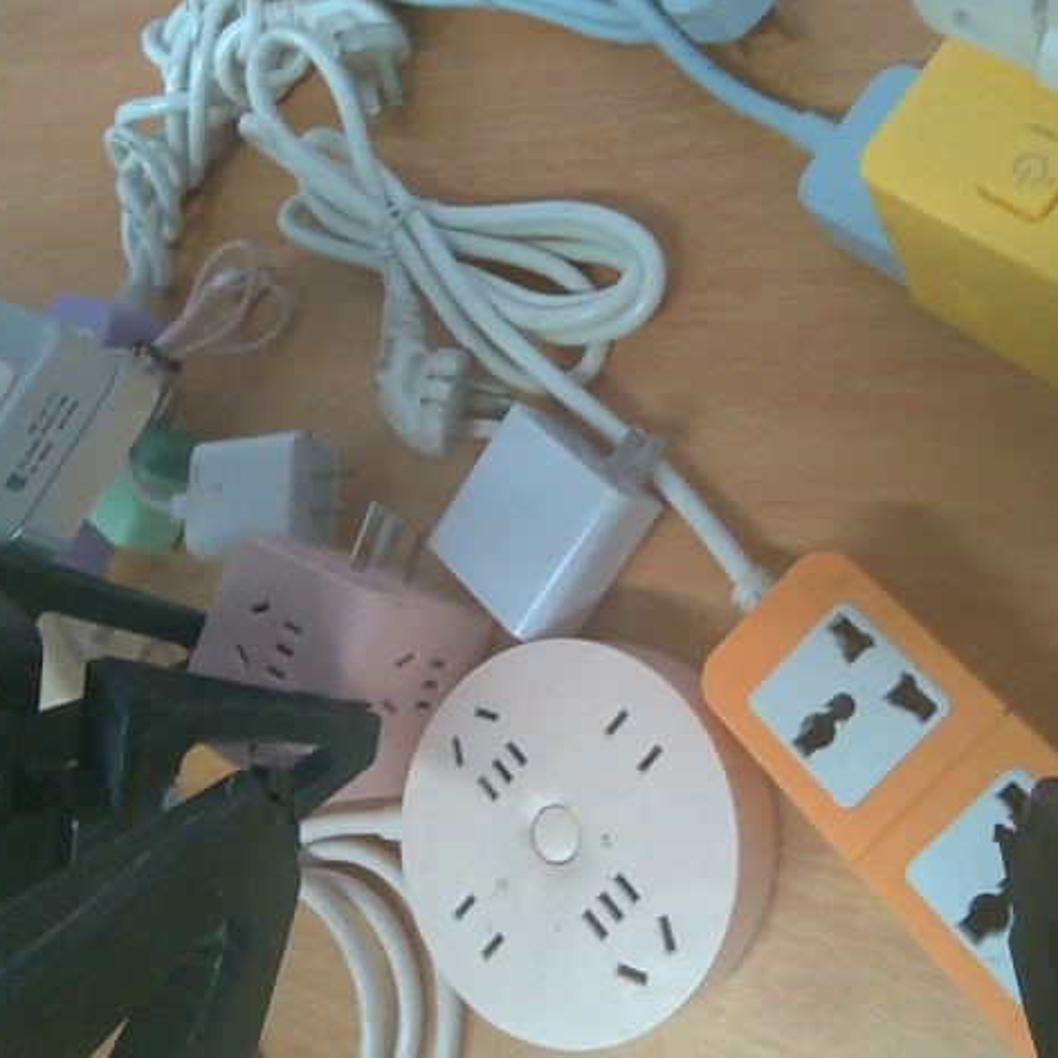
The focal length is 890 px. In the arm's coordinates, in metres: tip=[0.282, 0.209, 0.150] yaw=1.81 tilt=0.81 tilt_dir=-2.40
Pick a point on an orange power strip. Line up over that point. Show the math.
Orange power strip: pixel (901, 755)
Going straight down, the gripper lands at: (881, 776)
Error right in the picture: about 0.005 m
Error up in the picture: about 0.004 m
Picture right, in the arm's axes = (cos(yaw), sin(yaw)) = (cos(1.81), sin(1.81)) = (-0.237, 0.972)
Picture up, in the arm's axes = (-sin(yaw), cos(yaw)) = (-0.972, -0.237)
Move = error right * picture right + error up * picture up = 0.005 * (-0.237, 0.972) + 0.004 * (-0.972, -0.237) = (-0.005, 0.004) m
Target = tip + move = (0.282, 0.209) + (-0.005, 0.004) = (0.277, 0.213) m
Length of the move = sqrt((-0.005)^2 + 0.004^2) = 0.006 m
Lined up before the move (within 0.02 m)? 0.006 < 0.02, so yes
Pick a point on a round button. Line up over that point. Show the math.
Round button: pixel (555, 827)
Going straight down, the gripper lands at: (881, 776)
Error right in the picture: about -0.083 m
Error up in the picture: about -0.016 m
Picture right, in the arm's axes = (cos(yaw), sin(yaw)) = (cos(1.81), sin(1.81)) = (-0.237, 0.972)
Picture up, in the arm's axes = (-sin(yaw), cos(yaw)) = (-0.972, -0.237)
Move = error right * picture right + error up * picture up = -0.083 * (-0.237, 0.972) + (-0.016) * (-0.972, -0.237) = (0.035, -0.077) m
Target = tip + move = (0.282, 0.209) + (0.035, -0.077) = (0.317, 0.132) m
Length of the move = sqrt(0.035^2 + (-0.077)^2) = 0.085 m
Lined up before the move (within 0.02 m)? 0.085 >= 0.02, so no
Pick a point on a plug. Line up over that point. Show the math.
Plug: pixel (546, 520)
Going straight down, the gripper lands at: (881, 776)
Error right in the picture: about -0.086 m
Error up in the picture: about 0.064 m
Picture right, in the arm's axes = (cos(yaw), sin(yaw)) = (cos(1.81), sin(1.81)) = (-0.237, 0.972)
Picture up, in the arm's axes = (-sin(yaw), cos(yaw)) = (-0.972, -0.237)
Move = error right * picture right + error up * picture up = -0.086 * (-0.237, 0.972) + 0.064 * (-0.972, -0.237) = (-0.042, -0.099) m
Target = tip + move = (0.282, 0.209) + (-0.042, -0.099) = (0.240, 0.110) m
Length of the move = sqrt((-0.042)^2 + (-0.099)^2) = 0.108 m
Lined up before the move (within 0.02 m)? 0.108 >= 0.02, so no
